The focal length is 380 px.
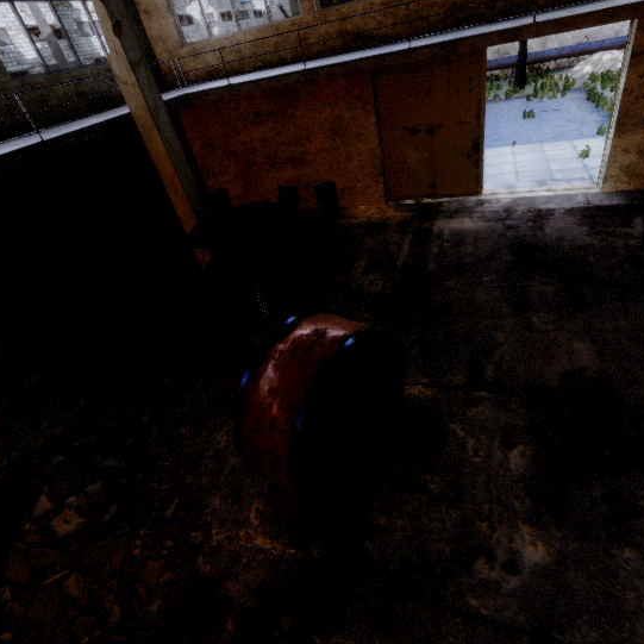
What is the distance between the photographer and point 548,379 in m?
5.40

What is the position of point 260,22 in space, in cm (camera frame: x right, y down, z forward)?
(-905, -4449, 5444)

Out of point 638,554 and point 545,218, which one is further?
point 545,218

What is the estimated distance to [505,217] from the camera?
9.29 metres

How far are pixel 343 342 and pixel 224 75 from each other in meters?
10.2

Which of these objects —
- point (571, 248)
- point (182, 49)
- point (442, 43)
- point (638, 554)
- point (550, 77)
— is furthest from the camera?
point (550, 77)

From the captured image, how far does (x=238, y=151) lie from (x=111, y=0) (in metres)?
5.76

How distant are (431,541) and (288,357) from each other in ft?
8.27

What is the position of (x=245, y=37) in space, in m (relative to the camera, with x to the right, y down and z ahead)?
(-1.98, -7.50, 9.71)

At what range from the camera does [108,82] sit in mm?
9586

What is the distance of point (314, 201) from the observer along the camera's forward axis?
12166mm

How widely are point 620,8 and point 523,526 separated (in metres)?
7.56

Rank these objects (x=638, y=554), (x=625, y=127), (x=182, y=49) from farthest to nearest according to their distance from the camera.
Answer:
(x=182, y=49) → (x=625, y=127) → (x=638, y=554)

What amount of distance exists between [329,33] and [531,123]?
1176 cm

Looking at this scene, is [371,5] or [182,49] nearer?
[371,5]

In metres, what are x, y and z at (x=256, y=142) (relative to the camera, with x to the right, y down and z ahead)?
(-1.99, -5.55, 11.50)

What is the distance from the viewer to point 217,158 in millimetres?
12336

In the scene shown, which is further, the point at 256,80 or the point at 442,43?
the point at 256,80

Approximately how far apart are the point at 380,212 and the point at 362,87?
329 cm

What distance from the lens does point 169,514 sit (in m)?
5.11

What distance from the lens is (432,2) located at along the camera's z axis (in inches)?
315

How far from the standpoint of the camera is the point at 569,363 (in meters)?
5.52

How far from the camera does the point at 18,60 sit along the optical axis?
27342 millimetres
